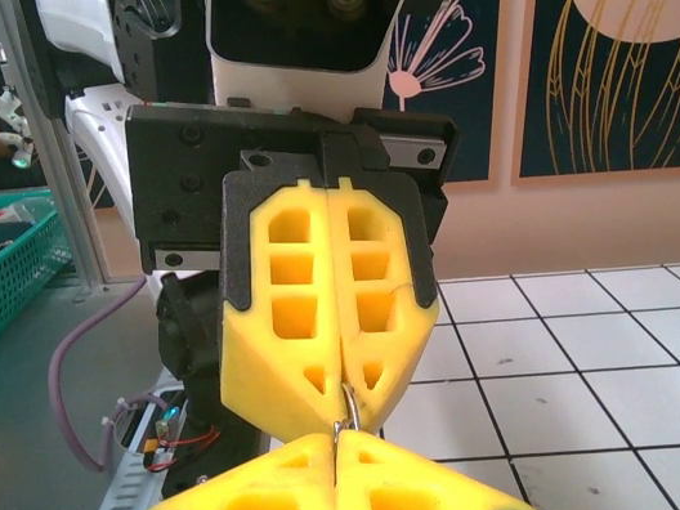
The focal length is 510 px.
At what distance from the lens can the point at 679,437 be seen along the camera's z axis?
41.9 cm

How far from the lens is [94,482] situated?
40.9 centimetres

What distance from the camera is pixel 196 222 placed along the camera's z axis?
0.512 feet

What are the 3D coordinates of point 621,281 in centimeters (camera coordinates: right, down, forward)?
(35.8, 3.4, 65.5)

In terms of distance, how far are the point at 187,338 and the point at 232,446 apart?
113mm

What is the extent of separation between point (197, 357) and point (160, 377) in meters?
0.184

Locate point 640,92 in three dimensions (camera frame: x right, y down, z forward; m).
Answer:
(0.387, -0.210, 0.671)

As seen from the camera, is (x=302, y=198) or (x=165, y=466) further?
(x=165, y=466)

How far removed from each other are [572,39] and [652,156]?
0.657 feet

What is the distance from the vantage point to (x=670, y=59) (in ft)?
2.156

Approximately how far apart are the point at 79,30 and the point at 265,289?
0.330m

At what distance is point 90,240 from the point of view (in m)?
0.715

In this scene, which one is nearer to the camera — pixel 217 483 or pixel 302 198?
pixel 217 483

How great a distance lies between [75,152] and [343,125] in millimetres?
646

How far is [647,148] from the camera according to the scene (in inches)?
27.60

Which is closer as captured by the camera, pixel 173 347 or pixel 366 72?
pixel 366 72

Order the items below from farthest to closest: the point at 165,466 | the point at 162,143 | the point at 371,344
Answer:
the point at 165,466 → the point at 162,143 → the point at 371,344

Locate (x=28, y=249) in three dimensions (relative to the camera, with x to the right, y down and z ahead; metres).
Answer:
(-0.419, -0.008, 0.668)

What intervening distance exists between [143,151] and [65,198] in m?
0.634

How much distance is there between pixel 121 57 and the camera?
0.269 metres

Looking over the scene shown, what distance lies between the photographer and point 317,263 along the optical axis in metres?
0.117

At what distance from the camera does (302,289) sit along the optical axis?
114mm

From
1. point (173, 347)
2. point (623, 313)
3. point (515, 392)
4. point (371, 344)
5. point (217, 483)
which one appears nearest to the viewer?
point (217, 483)
